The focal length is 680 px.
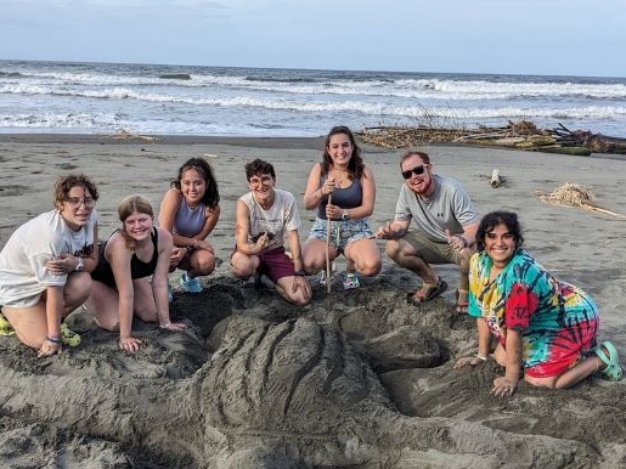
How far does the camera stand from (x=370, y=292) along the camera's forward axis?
15.9ft

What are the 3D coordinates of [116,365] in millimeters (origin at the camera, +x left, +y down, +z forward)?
(1030, 684, 3513)

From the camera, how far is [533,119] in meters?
22.2

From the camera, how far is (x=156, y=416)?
3094 millimetres

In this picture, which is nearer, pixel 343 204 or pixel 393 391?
pixel 393 391

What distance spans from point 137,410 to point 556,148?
12.6m

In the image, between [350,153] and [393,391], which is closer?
[393,391]

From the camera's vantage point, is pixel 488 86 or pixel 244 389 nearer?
pixel 244 389

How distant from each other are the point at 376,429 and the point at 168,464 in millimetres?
926

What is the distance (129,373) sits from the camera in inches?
136

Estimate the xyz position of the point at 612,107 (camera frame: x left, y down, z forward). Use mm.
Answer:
(-11330, -4806, 25957)

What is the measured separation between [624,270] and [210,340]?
11.5 feet

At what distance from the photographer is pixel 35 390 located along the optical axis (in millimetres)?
3295

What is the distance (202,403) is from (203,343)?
0.98 m

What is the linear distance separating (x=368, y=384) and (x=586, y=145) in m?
12.4

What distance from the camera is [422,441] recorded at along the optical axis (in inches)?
115

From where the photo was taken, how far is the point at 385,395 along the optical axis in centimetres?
335

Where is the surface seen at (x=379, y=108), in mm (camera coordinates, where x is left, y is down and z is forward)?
(-2220, -4179, 22689)

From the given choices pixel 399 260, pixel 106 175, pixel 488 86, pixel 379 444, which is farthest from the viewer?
pixel 488 86

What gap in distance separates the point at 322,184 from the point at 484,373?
196cm

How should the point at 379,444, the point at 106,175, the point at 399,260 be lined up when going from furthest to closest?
1. the point at 106,175
2. the point at 399,260
3. the point at 379,444

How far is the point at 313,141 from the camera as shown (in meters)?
14.4

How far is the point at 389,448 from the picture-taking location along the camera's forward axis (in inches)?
115
